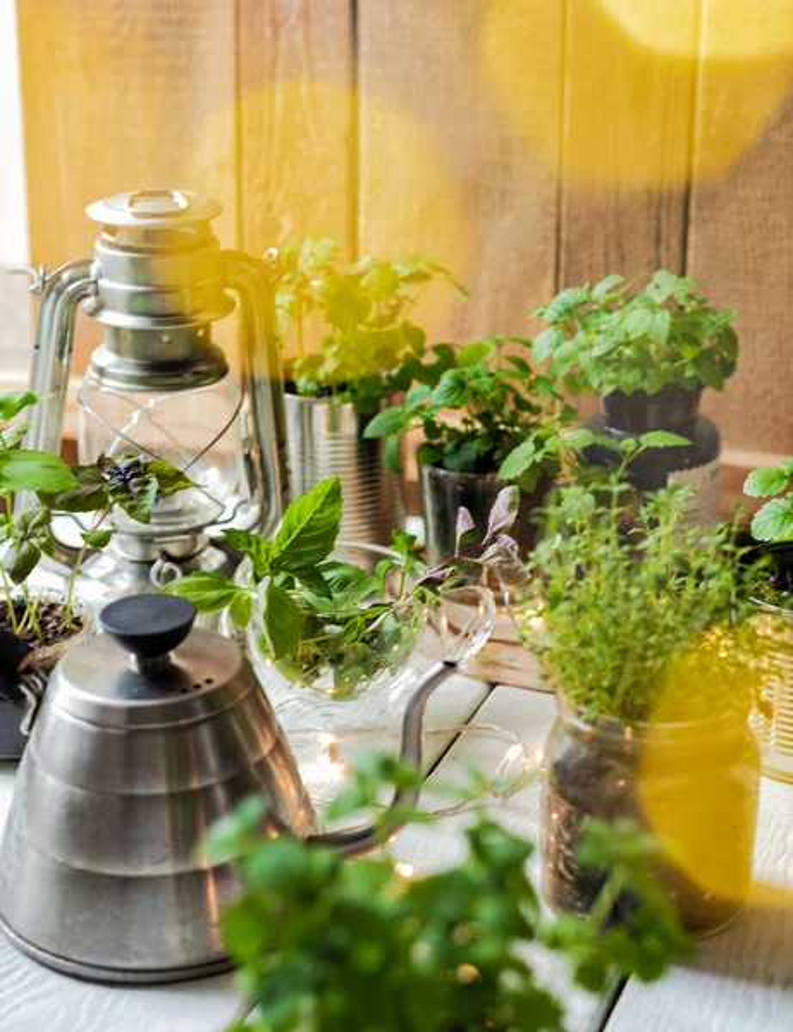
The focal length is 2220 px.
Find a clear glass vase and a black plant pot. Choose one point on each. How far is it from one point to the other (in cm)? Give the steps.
Clear glass vase: pixel (391, 666), depth ≈ 121.8 cm
Black plant pot: pixel (668, 458), depth ≈ 133.0 cm
Difference across the image ≈ 20.3 cm
Depth difference = 133.0 − 121.8 = 11.2 cm
Straight-line distance = √(difference across the image² + depth difference²) = √(20.3² + 11.2²) = 23.2 cm
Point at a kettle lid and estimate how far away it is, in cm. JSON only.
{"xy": [150, 668], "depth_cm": 104.9}
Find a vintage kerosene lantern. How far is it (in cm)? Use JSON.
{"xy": [167, 382], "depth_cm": 132.9}
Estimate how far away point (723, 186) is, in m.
1.457
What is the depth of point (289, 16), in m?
1.555
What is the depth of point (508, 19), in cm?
148.4
